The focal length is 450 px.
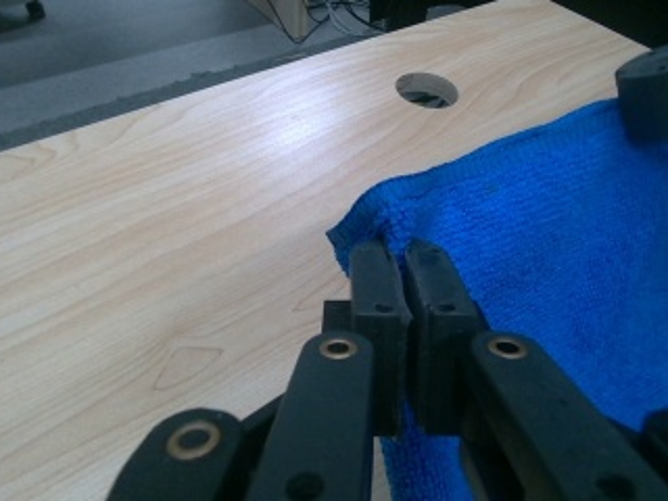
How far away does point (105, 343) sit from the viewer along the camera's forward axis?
20.1 cm

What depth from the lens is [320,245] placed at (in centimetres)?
24.5

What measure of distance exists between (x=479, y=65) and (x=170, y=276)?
0.306 metres

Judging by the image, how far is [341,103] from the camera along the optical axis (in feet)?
1.078

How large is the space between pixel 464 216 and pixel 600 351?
0.086 meters

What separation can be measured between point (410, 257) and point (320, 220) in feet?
0.533

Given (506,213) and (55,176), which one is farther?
(55,176)

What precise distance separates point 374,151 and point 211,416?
255 millimetres

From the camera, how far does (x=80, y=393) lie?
0.187 m

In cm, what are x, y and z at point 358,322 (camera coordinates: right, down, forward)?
(0.4, 1.2, 7.8)

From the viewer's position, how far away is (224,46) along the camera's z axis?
1.479m

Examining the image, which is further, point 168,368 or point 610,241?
point 168,368

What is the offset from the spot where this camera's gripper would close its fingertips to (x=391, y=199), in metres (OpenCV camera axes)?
(0.001, -0.019, -0.007)

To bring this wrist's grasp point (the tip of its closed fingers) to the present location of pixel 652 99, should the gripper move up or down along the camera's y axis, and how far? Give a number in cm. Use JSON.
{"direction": "up", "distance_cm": 5.4}

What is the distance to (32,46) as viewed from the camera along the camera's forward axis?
1.388 m

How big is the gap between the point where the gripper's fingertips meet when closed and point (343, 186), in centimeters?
16.8

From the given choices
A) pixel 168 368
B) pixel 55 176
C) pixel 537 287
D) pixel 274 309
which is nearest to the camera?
pixel 537 287

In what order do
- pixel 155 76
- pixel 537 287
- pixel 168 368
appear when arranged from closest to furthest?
pixel 537 287
pixel 168 368
pixel 155 76

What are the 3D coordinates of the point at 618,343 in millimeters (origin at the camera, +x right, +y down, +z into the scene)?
(102, 33, 158)

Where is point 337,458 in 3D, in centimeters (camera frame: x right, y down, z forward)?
(0.0, 2.3, 5.0)

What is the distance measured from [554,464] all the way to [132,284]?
212 millimetres

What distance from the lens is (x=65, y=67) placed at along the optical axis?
1.338 metres

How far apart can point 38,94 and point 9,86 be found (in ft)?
0.314

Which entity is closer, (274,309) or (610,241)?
(610,241)

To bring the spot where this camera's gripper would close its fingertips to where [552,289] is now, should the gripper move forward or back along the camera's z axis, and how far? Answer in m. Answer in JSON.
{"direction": "forward", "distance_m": 0.025}

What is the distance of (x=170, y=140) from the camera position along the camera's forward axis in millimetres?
289

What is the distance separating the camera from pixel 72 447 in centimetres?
17.4
